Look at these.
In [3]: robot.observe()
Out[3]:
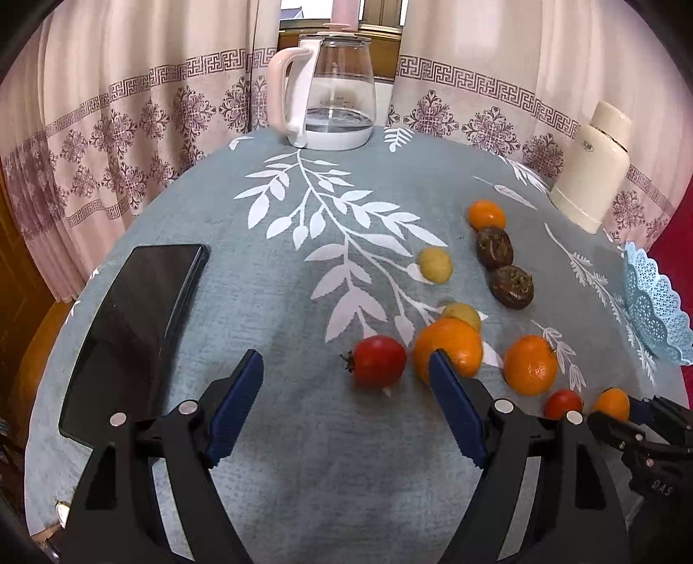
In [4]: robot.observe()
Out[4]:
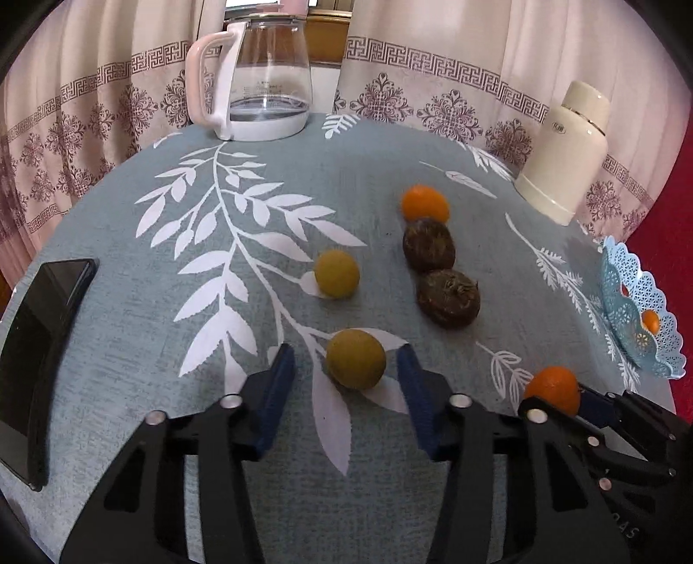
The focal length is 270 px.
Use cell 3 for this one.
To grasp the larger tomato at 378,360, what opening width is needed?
3.0 cm
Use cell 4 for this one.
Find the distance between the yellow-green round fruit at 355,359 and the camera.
11.1 cm
